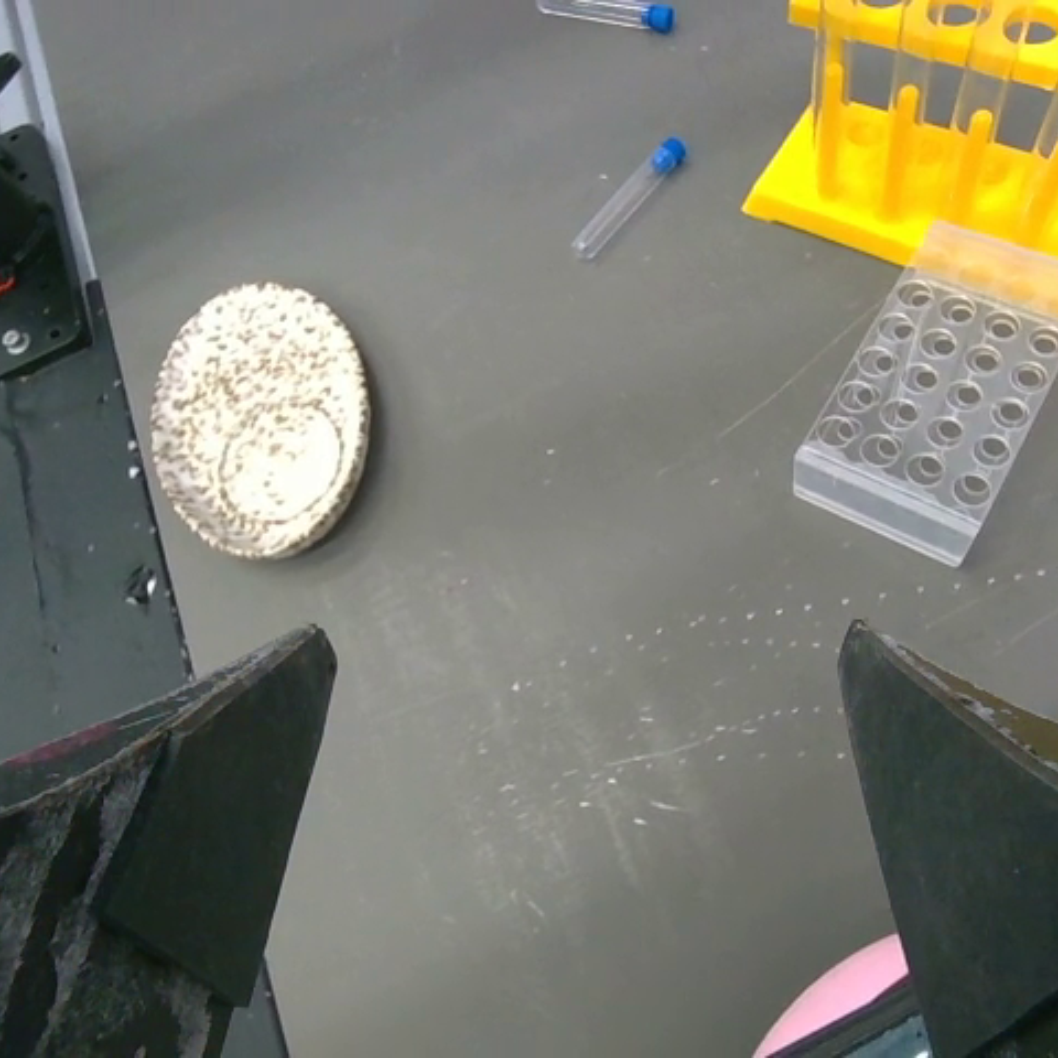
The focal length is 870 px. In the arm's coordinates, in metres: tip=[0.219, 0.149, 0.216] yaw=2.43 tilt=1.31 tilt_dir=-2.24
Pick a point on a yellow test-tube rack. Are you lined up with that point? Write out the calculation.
Yellow test-tube rack: pixel (862, 177)
Where the gripper would land, going straight down: (666, 808)
Error right in the picture ≈ 0.107 m
Error up in the picture ≈ 0.292 m
Picture right, in the arm's axes = (cos(yaw), sin(yaw)) = (cos(2.43), sin(2.43)) = (-0.757, 0.653)
Picture up, in the arm's axes = (-sin(yaw), cos(yaw)) = (-0.653, -0.757)
Move = error right * picture right + error up * picture up = 0.107 * (-0.757, 0.653) + 0.292 * (-0.653, -0.757) = (-0.272, -0.151) m
New position = tip + move = (0.219, 0.149) + (-0.272, -0.151) = (-0.053, -0.002) m
Distance to move = sqrt((-0.272)^2 + (-0.151)^2) = 0.311 m
Lined up (within 0.02 m)? 0.311 >= 0.02, so no
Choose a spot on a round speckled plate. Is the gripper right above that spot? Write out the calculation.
Round speckled plate: pixel (261, 417)
Where the gripper would land, going straight down: (666, 808)
Error right in the picture ≈ -0.199 m
Error up in the picture ≈ 0.193 m
Picture right, in the arm's axes = (cos(yaw), sin(yaw)) = (cos(2.43), sin(2.43)) = (-0.757, 0.653)
Picture up, in the arm's axes = (-sin(yaw), cos(yaw)) = (-0.653, -0.757)
Move = error right * picture right + error up * picture up = -0.199 * (-0.757, 0.653) + 0.193 * (-0.653, -0.757) = (0.025, -0.276) m
New position = tip + move = (0.219, 0.149) + (0.025, -0.276) = (0.244, -0.127) m
Distance to move = sqrt(0.025^2 + (-0.276)^2) = 0.277 m
Lined up (within 0.02 m)? 0.277 >= 0.02, so no
